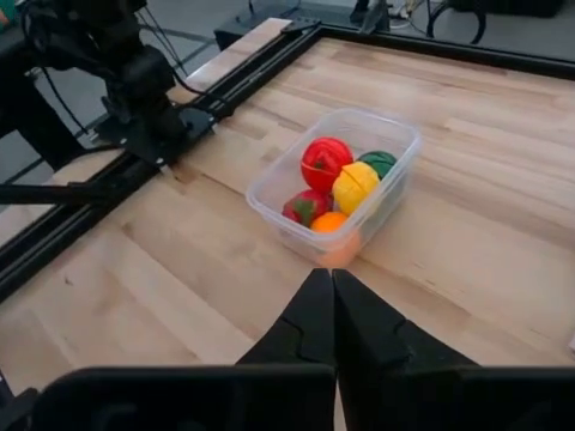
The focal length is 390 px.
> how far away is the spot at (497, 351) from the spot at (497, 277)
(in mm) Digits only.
74
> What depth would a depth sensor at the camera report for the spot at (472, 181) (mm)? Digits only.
446
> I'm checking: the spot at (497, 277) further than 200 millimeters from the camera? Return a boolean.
True
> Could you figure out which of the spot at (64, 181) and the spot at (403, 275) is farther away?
spot at (64, 181)
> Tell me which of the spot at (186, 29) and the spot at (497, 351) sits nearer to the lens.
spot at (497, 351)
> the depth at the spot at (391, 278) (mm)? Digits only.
392
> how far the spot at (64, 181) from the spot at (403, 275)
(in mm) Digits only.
564
